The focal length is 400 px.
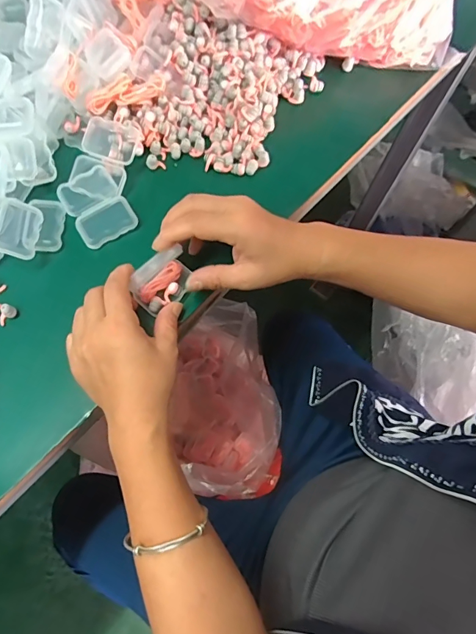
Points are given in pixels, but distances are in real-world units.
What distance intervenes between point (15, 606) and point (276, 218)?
100.2 centimetres

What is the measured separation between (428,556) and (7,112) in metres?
0.521

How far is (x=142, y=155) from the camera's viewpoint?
1.453ft

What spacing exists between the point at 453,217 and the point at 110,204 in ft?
3.315

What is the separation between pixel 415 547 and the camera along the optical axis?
242 millimetres

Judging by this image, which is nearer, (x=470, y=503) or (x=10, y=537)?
(x=470, y=503)

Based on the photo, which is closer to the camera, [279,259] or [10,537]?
[279,259]

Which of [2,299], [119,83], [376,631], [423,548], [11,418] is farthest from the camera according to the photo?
[119,83]

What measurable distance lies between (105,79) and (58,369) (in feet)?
0.982

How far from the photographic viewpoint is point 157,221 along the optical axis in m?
0.410

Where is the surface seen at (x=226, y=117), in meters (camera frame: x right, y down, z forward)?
(-0.016, -0.203, 0.462)

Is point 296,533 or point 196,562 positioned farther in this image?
point 296,533

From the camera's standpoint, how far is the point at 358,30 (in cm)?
48.7

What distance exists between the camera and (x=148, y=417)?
0.280m

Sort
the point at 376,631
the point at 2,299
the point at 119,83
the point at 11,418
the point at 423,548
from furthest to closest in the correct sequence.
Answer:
the point at 119,83
the point at 2,299
the point at 11,418
the point at 423,548
the point at 376,631

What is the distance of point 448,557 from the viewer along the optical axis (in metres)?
0.219

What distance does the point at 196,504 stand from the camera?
0.917 feet

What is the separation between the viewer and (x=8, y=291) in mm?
361

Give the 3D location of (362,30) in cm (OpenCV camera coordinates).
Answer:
(12.5, -29.1, 49.3)

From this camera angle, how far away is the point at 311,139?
0.521m

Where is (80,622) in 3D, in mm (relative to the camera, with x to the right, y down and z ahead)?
(-363, 706, 784)

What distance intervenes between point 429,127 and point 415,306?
1.894 feet

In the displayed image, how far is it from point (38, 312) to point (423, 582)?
1.204ft
